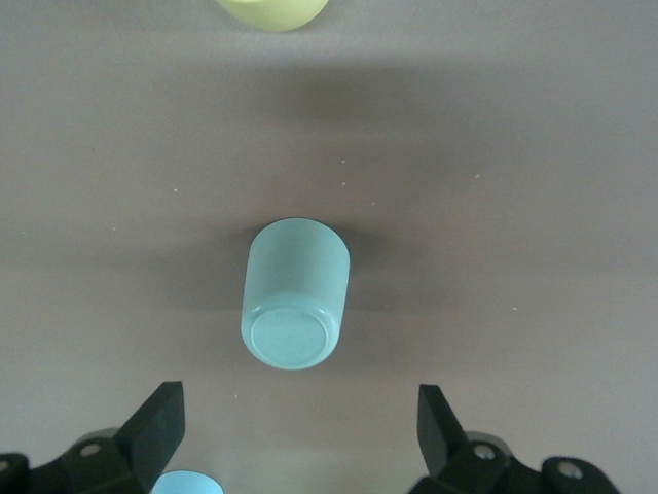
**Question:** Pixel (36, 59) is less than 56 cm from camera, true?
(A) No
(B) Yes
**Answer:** (B)

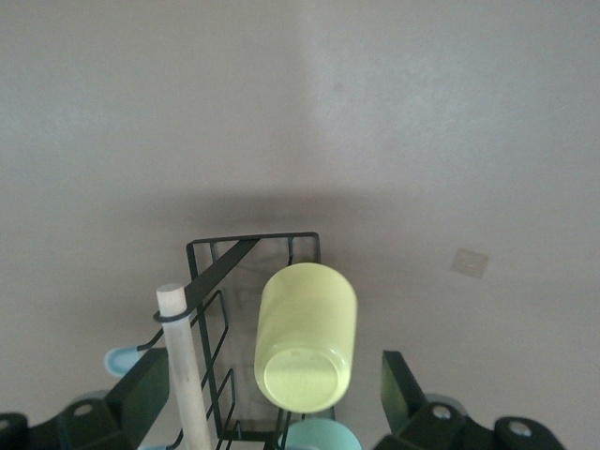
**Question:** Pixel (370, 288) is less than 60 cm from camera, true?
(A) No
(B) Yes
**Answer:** (B)

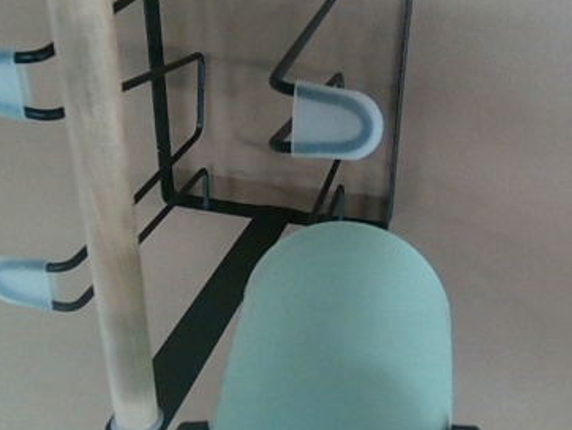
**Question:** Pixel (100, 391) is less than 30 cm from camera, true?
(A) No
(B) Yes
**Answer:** (A)

